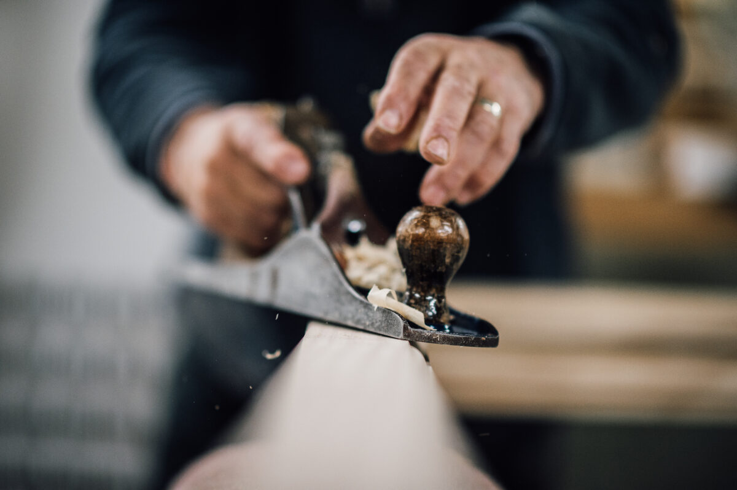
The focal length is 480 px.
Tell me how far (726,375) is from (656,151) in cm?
71

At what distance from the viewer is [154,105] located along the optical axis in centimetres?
71

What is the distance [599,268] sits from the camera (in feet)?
4.90

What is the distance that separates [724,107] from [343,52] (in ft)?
4.46

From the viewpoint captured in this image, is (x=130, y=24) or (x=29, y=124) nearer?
(x=130, y=24)

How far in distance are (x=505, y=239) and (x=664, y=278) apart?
132 centimetres

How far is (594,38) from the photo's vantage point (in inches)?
18.8

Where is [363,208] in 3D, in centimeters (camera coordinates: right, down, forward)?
(0, -3, 35)

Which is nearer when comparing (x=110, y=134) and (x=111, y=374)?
(x=110, y=134)

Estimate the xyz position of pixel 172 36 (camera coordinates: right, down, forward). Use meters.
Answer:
(-0.35, -0.38, 0.87)

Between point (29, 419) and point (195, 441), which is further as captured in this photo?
point (29, 419)

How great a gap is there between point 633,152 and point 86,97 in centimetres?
174

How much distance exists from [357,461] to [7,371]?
1383 millimetres

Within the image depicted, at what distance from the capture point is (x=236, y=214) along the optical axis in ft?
2.11

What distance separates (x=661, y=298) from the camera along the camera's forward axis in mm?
1146

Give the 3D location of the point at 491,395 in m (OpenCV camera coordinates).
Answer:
(0.25, 0.31, 0.98)

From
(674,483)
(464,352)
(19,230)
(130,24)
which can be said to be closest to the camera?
(464,352)

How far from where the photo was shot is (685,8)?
1438mm

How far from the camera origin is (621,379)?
1.04 metres

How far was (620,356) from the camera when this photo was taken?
3.53ft

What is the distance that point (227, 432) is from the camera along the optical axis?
1.11ft

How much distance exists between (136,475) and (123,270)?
2.01 ft

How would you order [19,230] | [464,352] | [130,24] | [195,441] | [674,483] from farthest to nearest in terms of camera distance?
[19,230] → [674,483] → [130,24] → [464,352] → [195,441]
